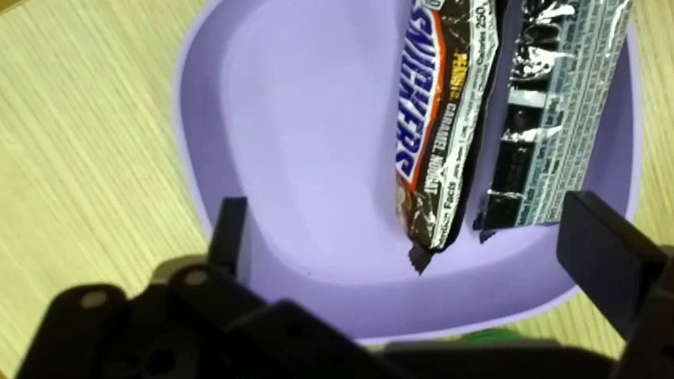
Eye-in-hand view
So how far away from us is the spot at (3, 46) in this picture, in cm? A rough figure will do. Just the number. 24
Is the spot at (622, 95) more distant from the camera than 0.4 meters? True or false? False.
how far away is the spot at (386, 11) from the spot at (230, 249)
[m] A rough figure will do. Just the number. 0.15
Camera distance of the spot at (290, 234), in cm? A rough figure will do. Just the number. 29
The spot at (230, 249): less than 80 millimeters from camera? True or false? False.
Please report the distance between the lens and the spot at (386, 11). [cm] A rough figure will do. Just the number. 24
